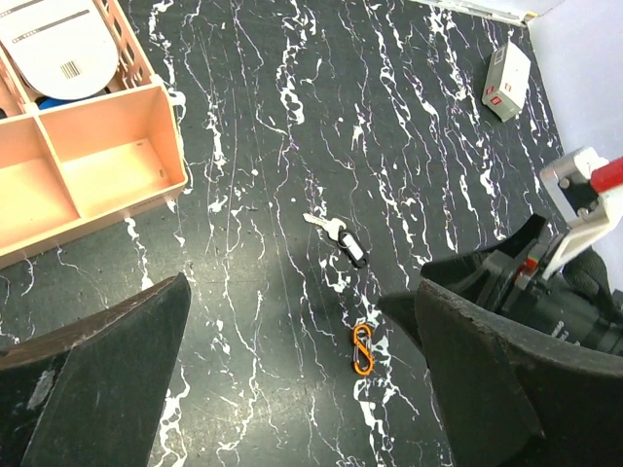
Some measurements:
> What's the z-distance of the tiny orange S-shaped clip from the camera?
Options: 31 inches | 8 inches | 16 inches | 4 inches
16 inches
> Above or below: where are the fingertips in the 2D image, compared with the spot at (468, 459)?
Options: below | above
above
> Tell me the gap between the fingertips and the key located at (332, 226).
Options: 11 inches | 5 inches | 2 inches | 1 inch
11 inches
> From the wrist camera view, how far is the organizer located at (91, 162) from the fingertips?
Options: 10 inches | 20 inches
10 inches
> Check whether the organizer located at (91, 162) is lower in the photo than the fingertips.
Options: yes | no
no
